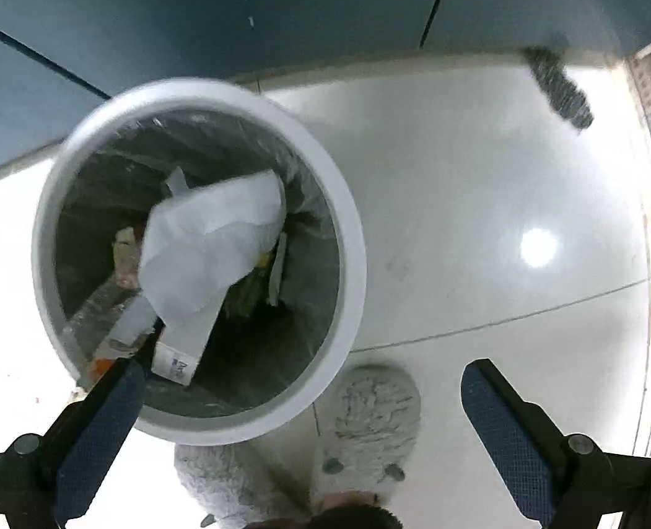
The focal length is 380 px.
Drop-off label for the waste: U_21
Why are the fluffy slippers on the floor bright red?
They aren't red; the fluffy slippers are a pale grey or whitish colour.
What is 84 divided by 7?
It's 12
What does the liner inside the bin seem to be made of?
The liner seems to be made of thin, dark plastic.
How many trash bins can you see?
Just one
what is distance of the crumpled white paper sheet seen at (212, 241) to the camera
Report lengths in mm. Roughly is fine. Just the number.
306
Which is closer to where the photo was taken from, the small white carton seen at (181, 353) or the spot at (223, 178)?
small white carton seen at (181, 353)
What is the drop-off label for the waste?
The drop-off label for the waste is U_21.
